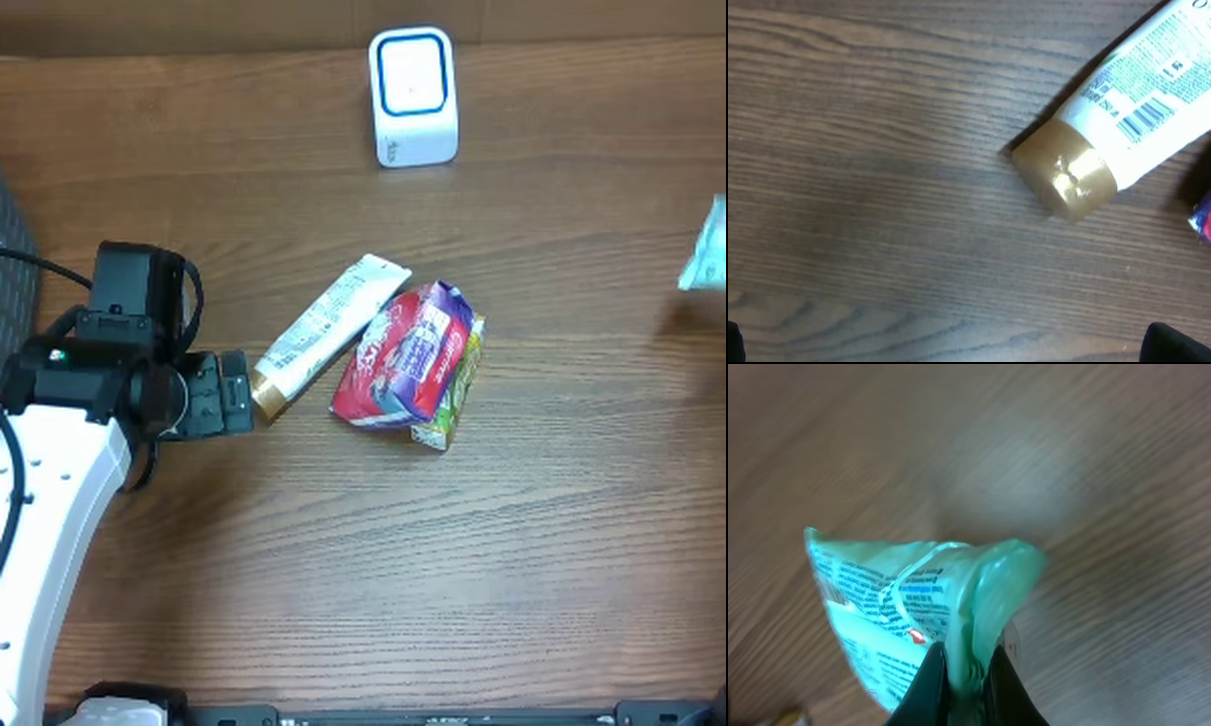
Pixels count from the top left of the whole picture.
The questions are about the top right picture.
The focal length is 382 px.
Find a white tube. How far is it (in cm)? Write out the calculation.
Position in the image: (1145, 96)
Opposite edges: (1129, 35), (1199, 137)
Size in pixels = √((1199 − 1129)² + (137 − 35)²) = 124 px
Actual size ≈ 5.8 cm
Distance = focal length × actual size / size in pixels = 382 × 5.8 / 124 = 17.9 cm
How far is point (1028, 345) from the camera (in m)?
0.233
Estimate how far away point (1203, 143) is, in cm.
21.1
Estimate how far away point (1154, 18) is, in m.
0.183
